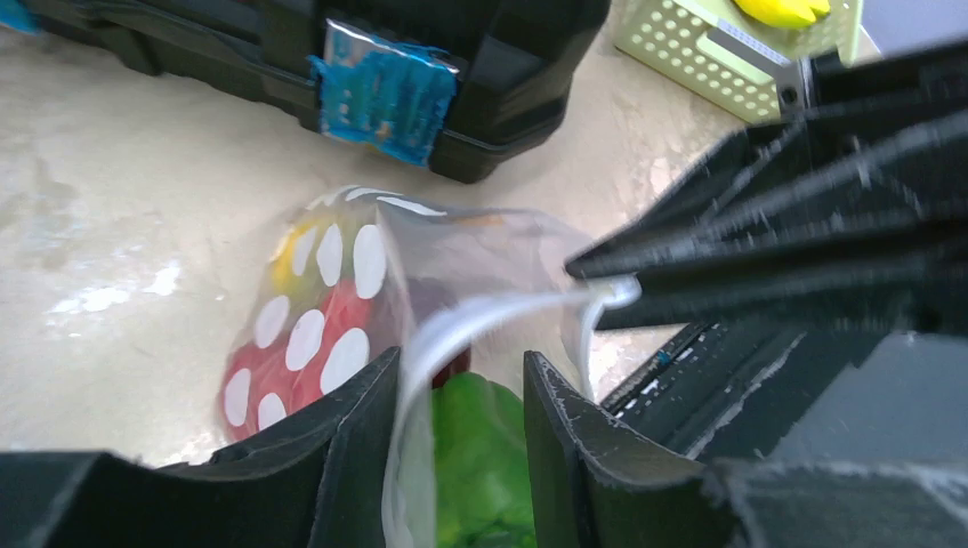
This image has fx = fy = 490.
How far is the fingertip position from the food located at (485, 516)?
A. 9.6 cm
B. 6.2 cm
A
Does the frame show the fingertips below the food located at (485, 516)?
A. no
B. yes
A
